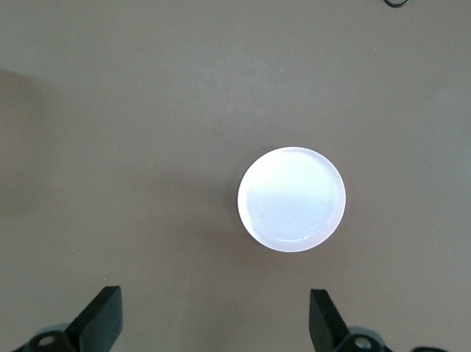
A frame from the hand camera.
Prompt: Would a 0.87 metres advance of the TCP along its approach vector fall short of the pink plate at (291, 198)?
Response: No.

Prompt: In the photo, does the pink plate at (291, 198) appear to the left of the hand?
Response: No.

